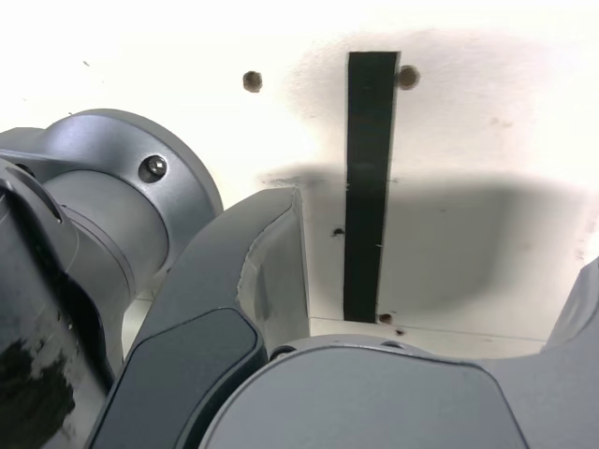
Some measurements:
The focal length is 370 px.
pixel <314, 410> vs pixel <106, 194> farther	pixel <106, 194>
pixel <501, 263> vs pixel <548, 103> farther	pixel <501, 263>
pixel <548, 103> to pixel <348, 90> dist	78 millimeters
